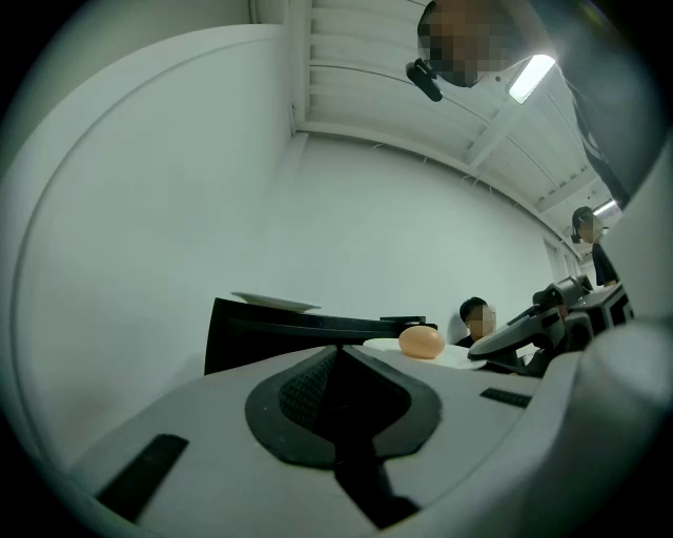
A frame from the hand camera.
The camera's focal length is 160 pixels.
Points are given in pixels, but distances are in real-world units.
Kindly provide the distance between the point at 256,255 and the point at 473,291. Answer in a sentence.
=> The distance is about 166.8cm.
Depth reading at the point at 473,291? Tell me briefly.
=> 107.6cm from the camera.
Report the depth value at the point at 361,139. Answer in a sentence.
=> It's 138.0cm away.
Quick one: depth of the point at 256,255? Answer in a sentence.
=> It's 92.5cm away.
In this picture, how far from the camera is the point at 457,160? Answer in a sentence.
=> It's about 130.5cm away.
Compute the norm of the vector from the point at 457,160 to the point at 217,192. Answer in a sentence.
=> I'd say 217.2cm.
